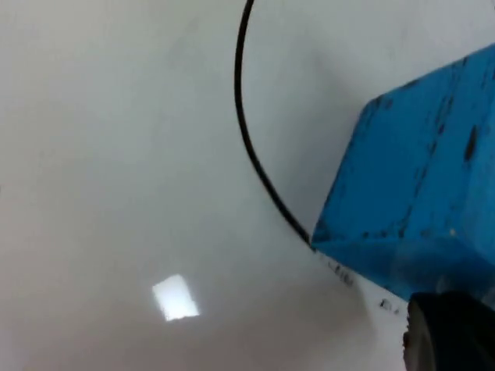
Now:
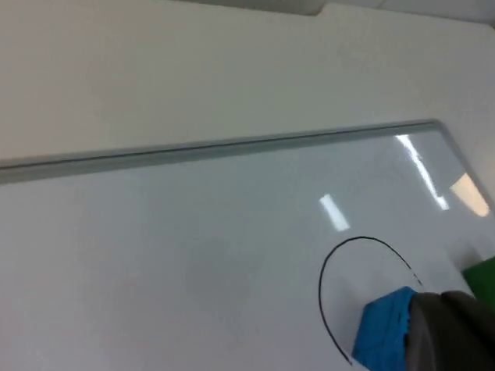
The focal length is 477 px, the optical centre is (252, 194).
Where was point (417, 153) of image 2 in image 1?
out of view
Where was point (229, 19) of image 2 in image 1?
out of view
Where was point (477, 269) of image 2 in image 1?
out of view
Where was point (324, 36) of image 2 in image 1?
out of view
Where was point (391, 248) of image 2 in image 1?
out of view
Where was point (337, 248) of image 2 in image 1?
out of view
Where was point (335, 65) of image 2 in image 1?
out of view
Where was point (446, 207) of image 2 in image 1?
out of view
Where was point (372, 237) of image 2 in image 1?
out of view
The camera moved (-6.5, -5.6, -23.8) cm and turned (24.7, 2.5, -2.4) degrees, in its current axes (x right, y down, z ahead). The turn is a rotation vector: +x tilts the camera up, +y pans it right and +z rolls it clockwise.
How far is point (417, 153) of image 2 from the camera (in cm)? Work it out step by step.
Same point in image 1: out of view, so can't triangulate
Depth ~ 55.8 cm
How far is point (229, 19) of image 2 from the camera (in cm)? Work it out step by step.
Same point in image 1: out of view, so can't triangulate
Depth ~ 51.6 cm
